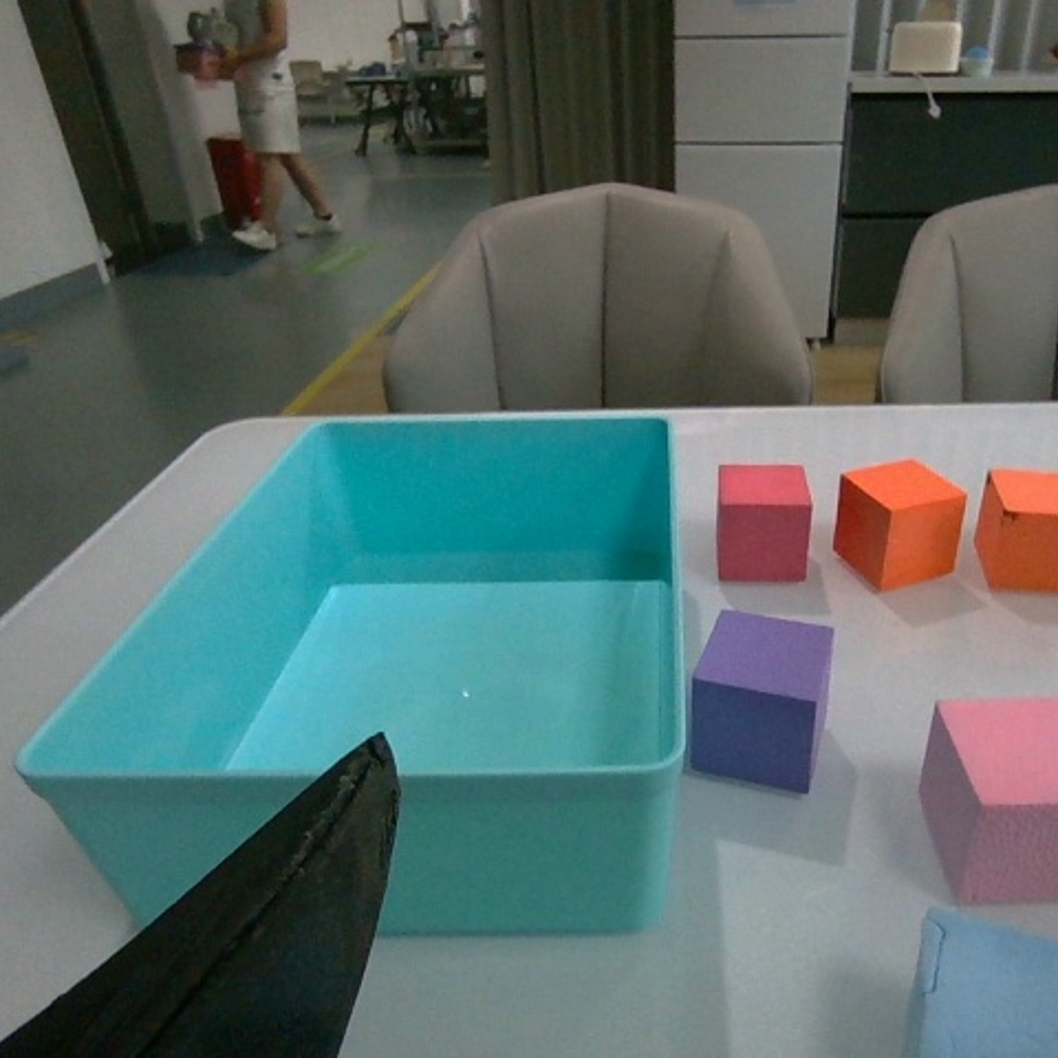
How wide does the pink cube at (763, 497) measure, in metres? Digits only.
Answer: 0.059
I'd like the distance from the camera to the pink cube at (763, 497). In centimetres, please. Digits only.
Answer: 56.4
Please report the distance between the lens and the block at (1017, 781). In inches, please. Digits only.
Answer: 13.6
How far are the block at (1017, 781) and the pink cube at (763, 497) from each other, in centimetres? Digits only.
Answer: 26.1
